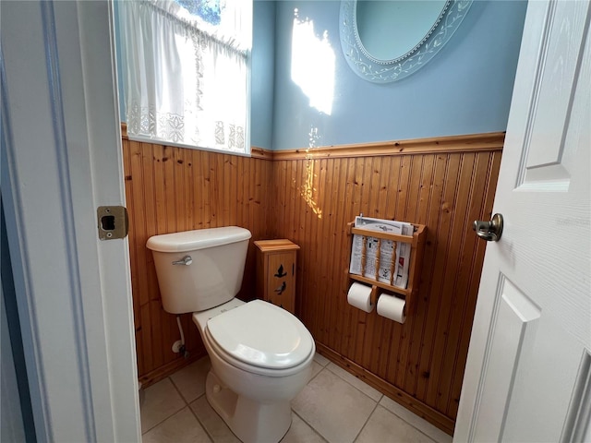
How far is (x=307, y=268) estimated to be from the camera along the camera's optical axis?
1.49 metres

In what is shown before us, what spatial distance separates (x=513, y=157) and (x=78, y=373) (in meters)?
0.94

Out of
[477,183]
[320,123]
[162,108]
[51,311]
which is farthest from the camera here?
[320,123]

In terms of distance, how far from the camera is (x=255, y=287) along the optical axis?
160cm

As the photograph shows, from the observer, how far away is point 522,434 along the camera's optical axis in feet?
1.25

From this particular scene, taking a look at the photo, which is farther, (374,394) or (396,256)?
(374,394)

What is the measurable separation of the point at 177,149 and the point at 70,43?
0.91 m

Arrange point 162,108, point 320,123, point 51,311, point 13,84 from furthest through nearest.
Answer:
point 320,123
point 162,108
point 51,311
point 13,84

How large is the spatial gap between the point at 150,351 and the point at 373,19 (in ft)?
6.54

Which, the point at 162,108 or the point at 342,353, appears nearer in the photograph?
the point at 162,108

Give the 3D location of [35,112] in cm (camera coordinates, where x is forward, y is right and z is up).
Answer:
(30, -33, 14)

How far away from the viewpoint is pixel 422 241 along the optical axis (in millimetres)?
1002

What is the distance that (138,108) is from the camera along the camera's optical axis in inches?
40.7

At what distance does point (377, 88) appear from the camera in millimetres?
1093

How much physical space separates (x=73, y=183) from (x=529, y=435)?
774mm

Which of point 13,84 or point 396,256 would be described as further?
point 396,256

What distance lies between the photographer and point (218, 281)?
47.3 inches

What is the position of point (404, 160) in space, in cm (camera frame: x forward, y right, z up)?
(104, 49, 28)

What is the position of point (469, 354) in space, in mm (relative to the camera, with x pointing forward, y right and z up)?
(651, 486, -373)

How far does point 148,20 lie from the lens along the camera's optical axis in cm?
102

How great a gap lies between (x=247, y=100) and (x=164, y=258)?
101cm

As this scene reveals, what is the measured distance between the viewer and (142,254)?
1122 millimetres

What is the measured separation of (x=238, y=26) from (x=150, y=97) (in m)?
0.65
